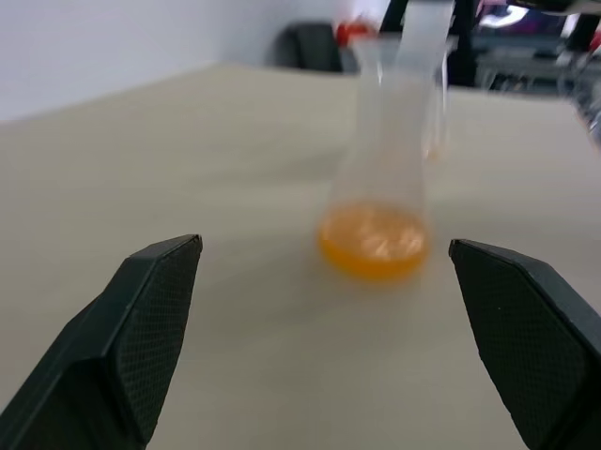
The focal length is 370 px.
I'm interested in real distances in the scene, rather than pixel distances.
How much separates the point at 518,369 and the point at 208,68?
2.992 ft

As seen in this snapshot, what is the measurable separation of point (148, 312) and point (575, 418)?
7.4 centimetres

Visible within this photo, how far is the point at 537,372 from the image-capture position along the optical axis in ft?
0.22

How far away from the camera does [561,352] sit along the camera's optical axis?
0.06m

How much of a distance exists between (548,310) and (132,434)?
0.248 ft

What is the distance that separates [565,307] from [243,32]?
961 millimetres

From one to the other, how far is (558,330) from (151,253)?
77mm

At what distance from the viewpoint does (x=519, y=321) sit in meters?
0.07

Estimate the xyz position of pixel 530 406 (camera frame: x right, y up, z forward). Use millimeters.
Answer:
(43, -34, 69)

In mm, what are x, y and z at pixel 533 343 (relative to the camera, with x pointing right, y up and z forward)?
(42, -21, 67)

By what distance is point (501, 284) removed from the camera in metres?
0.08

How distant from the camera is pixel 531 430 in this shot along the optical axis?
68mm

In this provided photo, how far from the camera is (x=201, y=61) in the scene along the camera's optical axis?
818 millimetres

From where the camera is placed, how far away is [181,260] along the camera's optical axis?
0.09 meters

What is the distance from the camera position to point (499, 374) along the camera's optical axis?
0.08m

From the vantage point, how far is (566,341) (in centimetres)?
6.0

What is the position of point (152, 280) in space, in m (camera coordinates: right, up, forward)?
(-0.028, -0.010, 0.069)
